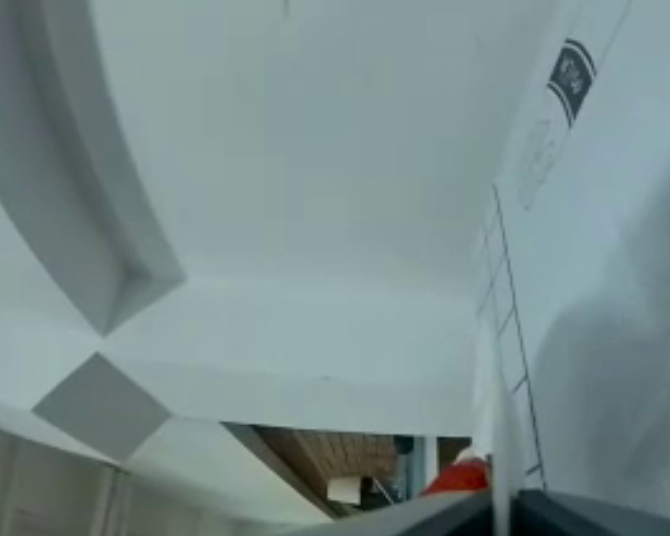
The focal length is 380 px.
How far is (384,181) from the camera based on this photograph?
1.894 feet

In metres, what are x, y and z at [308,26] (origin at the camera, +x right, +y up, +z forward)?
(-0.048, 0.274, 0.434)

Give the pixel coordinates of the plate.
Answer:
(501,438)

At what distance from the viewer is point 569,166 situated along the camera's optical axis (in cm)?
19.9

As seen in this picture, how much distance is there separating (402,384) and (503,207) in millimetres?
463

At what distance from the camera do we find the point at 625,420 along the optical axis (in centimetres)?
11.1

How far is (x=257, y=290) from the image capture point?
2.795 feet

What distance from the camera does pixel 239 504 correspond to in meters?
2.949

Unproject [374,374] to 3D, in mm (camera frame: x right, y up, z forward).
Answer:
(66, -199, 723)

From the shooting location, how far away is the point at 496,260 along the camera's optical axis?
1.130ft

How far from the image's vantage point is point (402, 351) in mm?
744

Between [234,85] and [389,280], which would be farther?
[389,280]

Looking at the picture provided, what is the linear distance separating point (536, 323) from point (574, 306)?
53 mm

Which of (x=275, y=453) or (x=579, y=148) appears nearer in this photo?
(x=579, y=148)

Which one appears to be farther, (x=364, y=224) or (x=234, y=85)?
(x=364, y=224)

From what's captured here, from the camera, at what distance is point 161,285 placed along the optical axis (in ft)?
2.911

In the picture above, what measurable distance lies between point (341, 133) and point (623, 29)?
41.3 cm

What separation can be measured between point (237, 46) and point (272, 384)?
585mm
